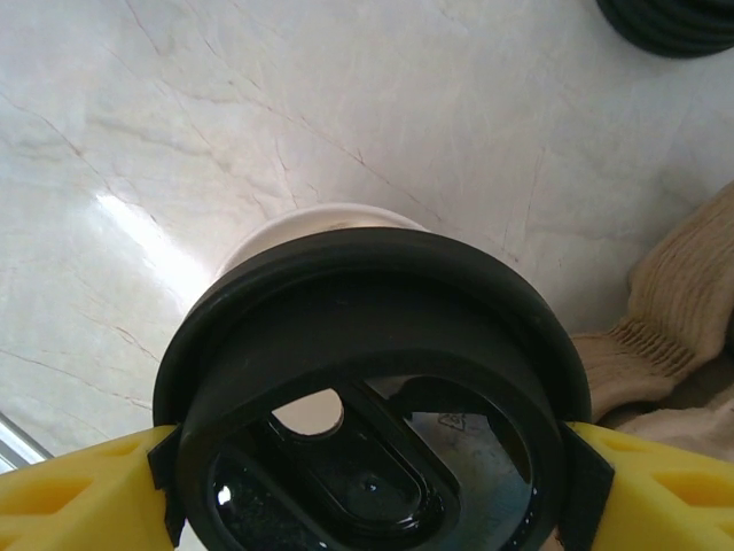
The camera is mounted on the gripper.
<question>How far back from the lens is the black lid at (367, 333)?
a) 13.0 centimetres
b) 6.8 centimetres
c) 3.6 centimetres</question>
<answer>b</answer>
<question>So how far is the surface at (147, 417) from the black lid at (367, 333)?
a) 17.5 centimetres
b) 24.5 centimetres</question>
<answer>b</answer>
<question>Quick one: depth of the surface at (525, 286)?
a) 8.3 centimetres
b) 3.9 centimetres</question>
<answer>a</answer>
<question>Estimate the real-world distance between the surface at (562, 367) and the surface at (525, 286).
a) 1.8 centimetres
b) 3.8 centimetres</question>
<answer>a</answer>
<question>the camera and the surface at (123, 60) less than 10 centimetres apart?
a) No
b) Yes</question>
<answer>a</answer>
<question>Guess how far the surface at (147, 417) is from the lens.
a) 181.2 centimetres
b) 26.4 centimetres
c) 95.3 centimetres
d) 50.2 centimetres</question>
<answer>b</answer>
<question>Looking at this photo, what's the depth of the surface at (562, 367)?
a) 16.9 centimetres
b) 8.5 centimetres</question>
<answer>b</answer>
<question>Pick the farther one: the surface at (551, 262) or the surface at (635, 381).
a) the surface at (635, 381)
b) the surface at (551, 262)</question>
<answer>b</answer>
